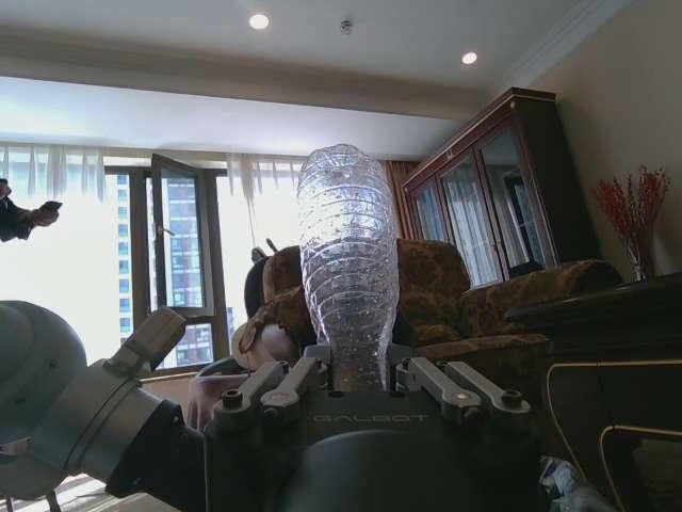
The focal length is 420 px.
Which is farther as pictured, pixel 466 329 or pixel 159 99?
pixel 159 99

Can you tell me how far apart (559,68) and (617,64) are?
0.42 meters

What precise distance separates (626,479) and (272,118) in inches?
120.75

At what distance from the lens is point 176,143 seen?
3379mm

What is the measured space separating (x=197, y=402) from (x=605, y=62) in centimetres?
312.0

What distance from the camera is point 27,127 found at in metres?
2.90

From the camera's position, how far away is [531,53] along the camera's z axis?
3.14 m

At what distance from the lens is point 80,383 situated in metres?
0.28

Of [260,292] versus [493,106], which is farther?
[493,106]

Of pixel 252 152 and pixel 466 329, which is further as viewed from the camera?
pixel 252 152

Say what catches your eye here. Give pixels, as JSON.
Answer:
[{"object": "bottle", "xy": [347, 260]}]

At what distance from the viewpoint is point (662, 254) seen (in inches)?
93.98

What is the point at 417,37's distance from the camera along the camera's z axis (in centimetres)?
285.4

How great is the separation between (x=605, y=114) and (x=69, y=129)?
12.062ft

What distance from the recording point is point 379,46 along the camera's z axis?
9.467 ft

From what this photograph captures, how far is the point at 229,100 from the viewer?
2881mm

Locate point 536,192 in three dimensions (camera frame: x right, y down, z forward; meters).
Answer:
(1.297, -0.428, 2.689)

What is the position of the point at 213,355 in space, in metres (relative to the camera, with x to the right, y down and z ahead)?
(-1.016, 0.805, 3.452)
